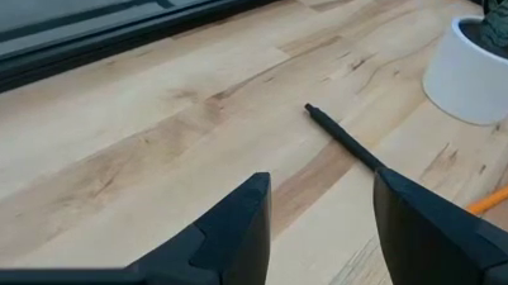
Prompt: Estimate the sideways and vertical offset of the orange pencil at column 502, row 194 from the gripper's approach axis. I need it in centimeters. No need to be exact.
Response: right by 17 / down by 12

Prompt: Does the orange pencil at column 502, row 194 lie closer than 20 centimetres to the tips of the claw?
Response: No

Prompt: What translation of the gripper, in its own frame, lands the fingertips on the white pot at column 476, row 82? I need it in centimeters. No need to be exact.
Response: right by 18 / down by 5 / forward by 28

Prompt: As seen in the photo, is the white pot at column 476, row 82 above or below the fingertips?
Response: Above

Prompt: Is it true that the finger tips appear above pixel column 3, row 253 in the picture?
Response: Yes

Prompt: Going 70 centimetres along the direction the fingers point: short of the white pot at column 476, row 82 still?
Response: No

